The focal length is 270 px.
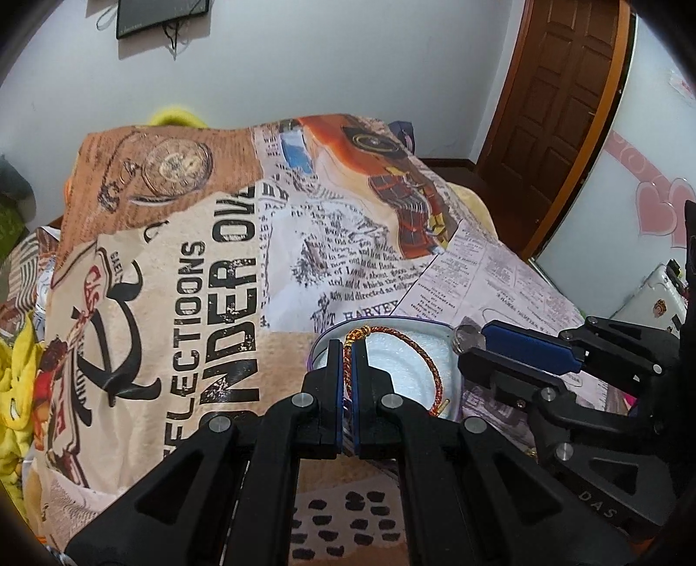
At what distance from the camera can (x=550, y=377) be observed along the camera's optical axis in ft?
0.267

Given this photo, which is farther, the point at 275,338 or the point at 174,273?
the point at 174,273

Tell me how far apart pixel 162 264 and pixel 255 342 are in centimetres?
11.6

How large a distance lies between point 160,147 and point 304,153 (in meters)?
0.291

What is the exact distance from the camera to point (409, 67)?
44.19 inches

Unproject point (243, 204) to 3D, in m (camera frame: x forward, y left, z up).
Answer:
(0.252, 0.108, 0.078)

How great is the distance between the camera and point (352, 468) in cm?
13.4

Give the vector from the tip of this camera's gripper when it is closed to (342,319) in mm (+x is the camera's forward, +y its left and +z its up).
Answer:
(78, 5, 4)

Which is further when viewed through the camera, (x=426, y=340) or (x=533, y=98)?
(x=533, y=98)

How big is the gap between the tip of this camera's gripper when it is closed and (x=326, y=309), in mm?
70

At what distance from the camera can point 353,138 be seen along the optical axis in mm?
536

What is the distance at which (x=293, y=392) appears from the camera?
160mm

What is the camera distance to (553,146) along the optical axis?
1.170 metres

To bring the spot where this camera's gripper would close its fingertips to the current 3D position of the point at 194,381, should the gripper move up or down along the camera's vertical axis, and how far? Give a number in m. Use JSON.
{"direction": "down", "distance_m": 0.032}

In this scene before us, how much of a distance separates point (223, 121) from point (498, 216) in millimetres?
1684

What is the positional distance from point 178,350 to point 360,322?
0.134 meters

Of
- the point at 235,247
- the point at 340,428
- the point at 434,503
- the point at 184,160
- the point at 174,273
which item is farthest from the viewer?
the point at 184,160

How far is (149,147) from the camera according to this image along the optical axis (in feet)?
1.070

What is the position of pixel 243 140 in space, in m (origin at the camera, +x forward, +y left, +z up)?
(0.525, 0.245, 0.324)

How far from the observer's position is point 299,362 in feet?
0.551

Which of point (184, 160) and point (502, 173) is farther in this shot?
point (502, 173)

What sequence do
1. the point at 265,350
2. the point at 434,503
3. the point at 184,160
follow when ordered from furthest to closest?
the point at 184,160, the point at 265,350, the point at 434,503

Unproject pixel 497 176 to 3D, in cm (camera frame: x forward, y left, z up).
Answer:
(170.0, -113.2, 79.4)

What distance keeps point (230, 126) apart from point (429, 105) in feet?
3.915

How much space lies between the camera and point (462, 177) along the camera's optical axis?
5.917 feet

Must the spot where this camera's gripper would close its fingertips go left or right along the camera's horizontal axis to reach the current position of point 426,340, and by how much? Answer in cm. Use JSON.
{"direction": "right", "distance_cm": 5.2}

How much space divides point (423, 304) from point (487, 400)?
3.87 inches
